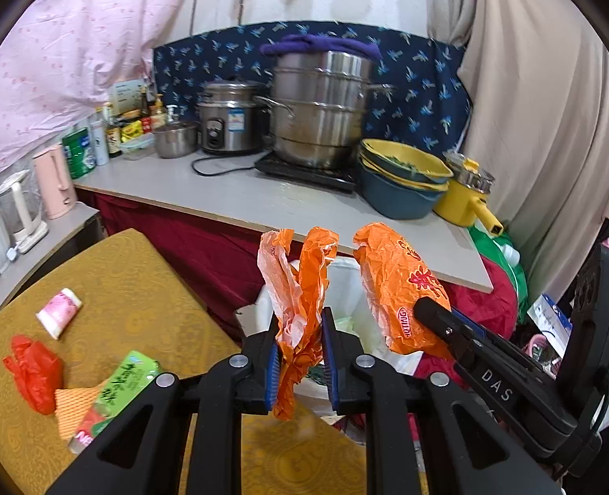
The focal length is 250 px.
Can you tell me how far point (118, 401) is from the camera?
0.163 m

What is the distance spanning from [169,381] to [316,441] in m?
0.236

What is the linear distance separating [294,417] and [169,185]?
0.623 metres

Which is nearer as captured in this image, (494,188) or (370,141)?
(370,141)

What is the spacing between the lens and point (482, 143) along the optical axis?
1.927ft

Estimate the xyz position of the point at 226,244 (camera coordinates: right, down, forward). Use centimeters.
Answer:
(-22.5, -0.8, 68.3)

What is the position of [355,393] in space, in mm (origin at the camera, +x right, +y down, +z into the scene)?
(16, 45, 65)

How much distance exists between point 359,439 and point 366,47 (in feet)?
4.234

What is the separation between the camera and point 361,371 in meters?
0.071

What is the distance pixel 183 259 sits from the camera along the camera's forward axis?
746mm

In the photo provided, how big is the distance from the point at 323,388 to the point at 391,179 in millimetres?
418

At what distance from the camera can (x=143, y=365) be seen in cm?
21.3

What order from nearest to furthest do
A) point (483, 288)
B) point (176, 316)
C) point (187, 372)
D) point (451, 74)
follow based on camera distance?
point (187, 372), point (176, 316), point (483, 288), point (451, 74)

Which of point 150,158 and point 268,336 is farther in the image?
point 150,158

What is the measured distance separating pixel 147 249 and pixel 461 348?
0.516 metres

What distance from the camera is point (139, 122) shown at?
2.595ft

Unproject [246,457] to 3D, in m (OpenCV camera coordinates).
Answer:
(-0.062, 0.227, 0.186)

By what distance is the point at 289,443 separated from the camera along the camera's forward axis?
0.206 meters

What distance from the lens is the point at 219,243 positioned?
2.246ft

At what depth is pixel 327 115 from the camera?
0.517m

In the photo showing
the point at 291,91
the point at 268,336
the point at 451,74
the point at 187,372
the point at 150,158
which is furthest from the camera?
the point at 150,158

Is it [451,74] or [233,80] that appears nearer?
[451,74]

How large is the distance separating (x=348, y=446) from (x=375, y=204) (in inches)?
19.83
